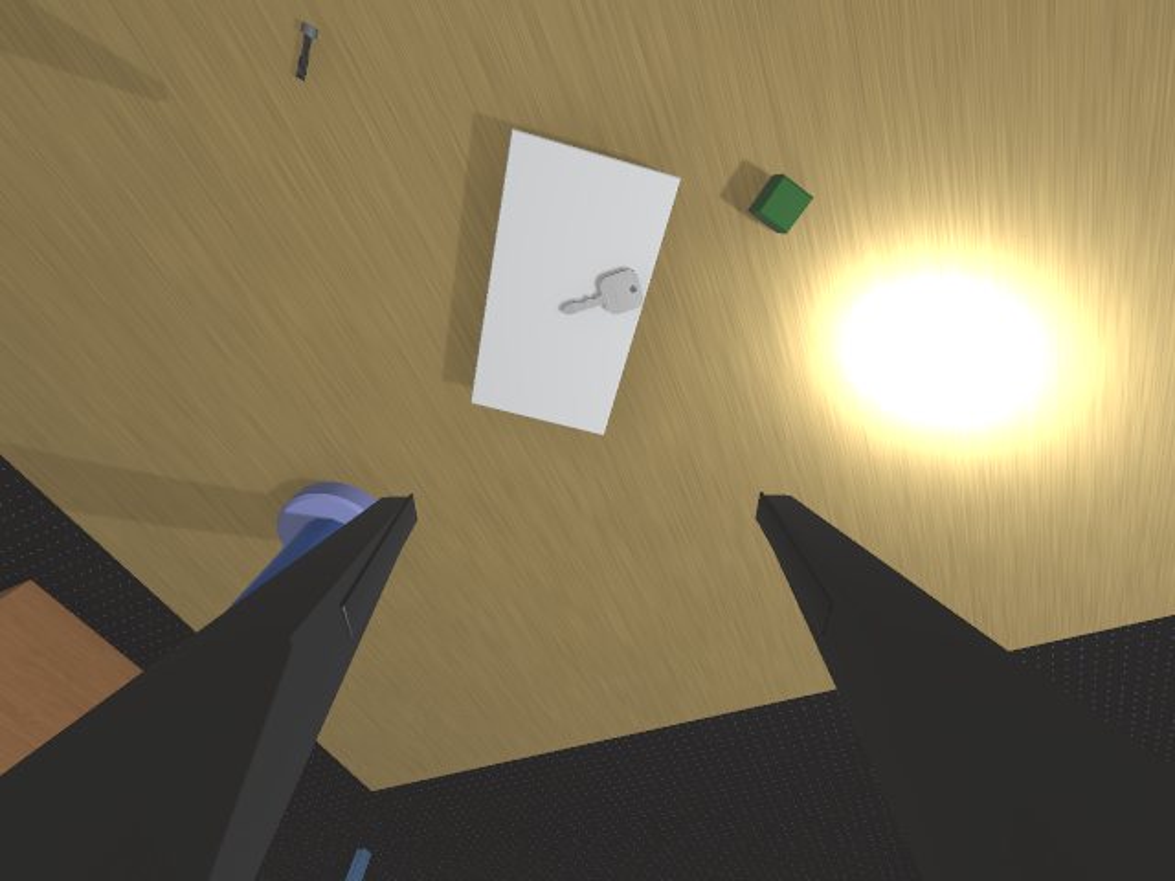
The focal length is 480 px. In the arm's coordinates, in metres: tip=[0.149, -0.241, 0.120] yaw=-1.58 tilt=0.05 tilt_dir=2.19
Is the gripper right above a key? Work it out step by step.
Key: pixel (612, 294)
Where the gripper would land: (601, 299)
Offset right in the image ≈ 0.007 m
Offset up in the image ≈ 0.003 m
Image right, in the arm's axes = (cos(yaw), sin(yaw)) = (cos(-1.58), sin(-1.58)) = (-0.009, -1.000)
Image up, in the arm's axes = (-sin(yaw), cos(yaw)) = (1.000, -0.009)
Move = offset right × image right + offset up × image up = 0.007 × (-0.009, -1.000) + 0.003 × (1.000, -0.009) = (0.003, -0.007) m
New position = tip + move = (0.149, -0.241) + (0.003, -0.007) = (0.152, -0.248) m
Distance to move = √(0.003² + (-0.007)²) = 0.008 m
Lined up (within 0.02 m)? 0.008 < 0.02, so yes
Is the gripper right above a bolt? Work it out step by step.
Bolt: pixel (305, 48)
Where the gripper would land: (601, 299)
Offset right in the image ≈ -0.159 m
Offset up in the image ≈ 0.126 m
Image right, in the arm's axes = (cos(yaw), sin(yaw)) = (cos(-1.58), sin(-1.58)) = (-0.009, -1.000)
Image up, in the arm's axes = (-sin(yaw), cos(yaw)) = (1.000, -0.009)
Move = offset right × image right + offset up × image up = -0.159 × (-0.009, -1.000) + 0.126 × (1.000, -0.009) = (0.127, 0.158) m
New position = tip + move = (0.149, -0.241) + (0.127, 0.158) = (0.276, -0.083) m
Distance to move = √(0.127² + 0.158²) = 0.203 m
Lined up (within 0.02 m)? 0.203 ≥ 0.02, so no
